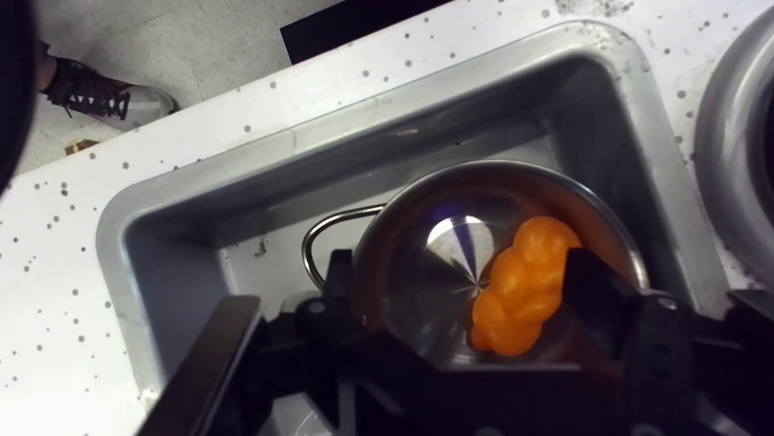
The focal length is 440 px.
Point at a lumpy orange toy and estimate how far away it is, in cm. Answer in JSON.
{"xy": [523, 290], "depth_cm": 18.6}
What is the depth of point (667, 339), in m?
0.10
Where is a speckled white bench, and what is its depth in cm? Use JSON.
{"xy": [51, 302], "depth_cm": 22.9}
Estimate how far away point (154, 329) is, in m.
0.22
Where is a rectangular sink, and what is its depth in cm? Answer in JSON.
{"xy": [338, 130], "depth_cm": 19.7}
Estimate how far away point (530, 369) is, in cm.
9.8
